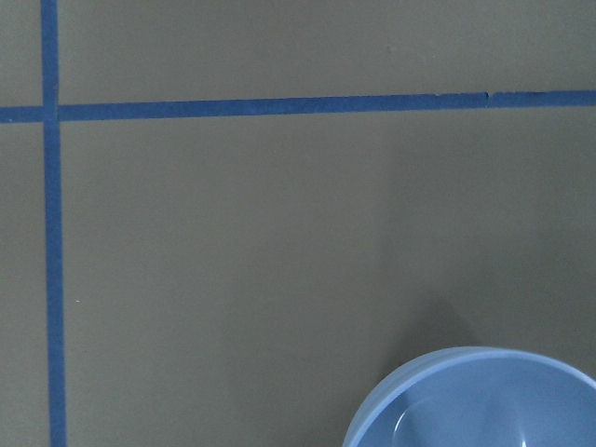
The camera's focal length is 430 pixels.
### Distance between pixel (318, 183) and pixel (164, 101) please
I need it in cm. Reply in plain English.
I'd say 10.4 cm.

### How much distance separates the camera from pixel (164, 101)? I need it in cm. Reply in plain English.
It's about 25.6 cm away.

### how far away is pixel (29, 37) from the camera in this shot
I need it in cm. Reply in plain English.
It's roughly 25.4 cm from the lens.

